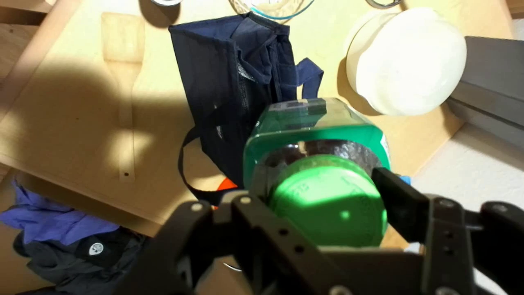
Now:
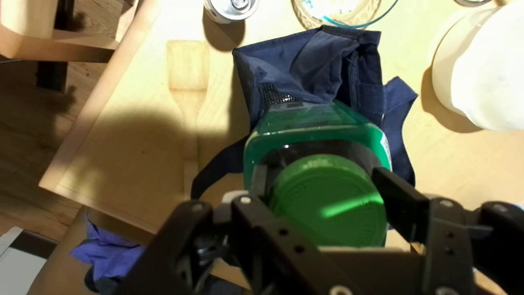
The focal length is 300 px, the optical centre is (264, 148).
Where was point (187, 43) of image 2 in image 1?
[122, 16]
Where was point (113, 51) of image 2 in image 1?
[44, 14]
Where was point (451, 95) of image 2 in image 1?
[356, 84]
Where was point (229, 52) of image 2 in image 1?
[165, 29]
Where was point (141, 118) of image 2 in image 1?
[74, 85]
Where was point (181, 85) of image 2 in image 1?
[116, 56]
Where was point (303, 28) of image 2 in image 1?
[235, 12]
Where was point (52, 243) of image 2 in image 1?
out of view
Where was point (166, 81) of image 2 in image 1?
[100, 52]
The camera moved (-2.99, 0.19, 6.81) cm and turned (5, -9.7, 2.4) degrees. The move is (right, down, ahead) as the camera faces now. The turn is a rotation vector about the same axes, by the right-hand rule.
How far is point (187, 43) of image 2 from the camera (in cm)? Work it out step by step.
Same point in image 1: (122, 16)
Lens distortion: small
Without the rotation = (122, 16) rotated by (-5, 9.7, -2.4) degrees = (179, 58)
Parallax in y = 58 - 43 = 15 px
Pixels from centre = 58 - 148 = -90 px
Depth = (focal length * move down - pixels from centre * move ahead) / parallax = (300 * 0.19 - (-90) * 6.81) / 15 = (57 - (-612.9)) / 15 = 669.9 / 15 = 44.7 cm
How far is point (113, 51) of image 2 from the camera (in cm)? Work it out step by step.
Same point in image 1: (44, 14)
Lens distortion: small
Without the rotation = (44, 14) rotated by (-5, 9.7, -2.4) degrees = (115, 63)
Parallax in y = 63 - 51 = 12 px
Pixels from centre = 63 - 148 = -85 px
Depth = (focal length * move down - pixels from centre * move ahead) / parallax = (300 * 0.19 - (-85) * 6.81) / 12 = (57 - (-578.85)) / 12 = 635.85 / 12 = 53.0 cm
